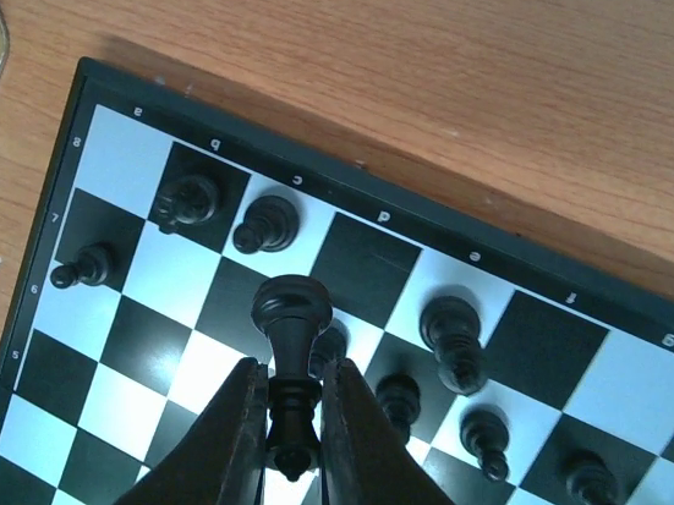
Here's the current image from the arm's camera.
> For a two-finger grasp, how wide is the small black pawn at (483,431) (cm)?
1.4cm
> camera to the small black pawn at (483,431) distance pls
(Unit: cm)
15.6cm
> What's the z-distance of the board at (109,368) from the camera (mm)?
190mm
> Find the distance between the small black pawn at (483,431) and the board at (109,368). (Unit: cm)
14.1cm
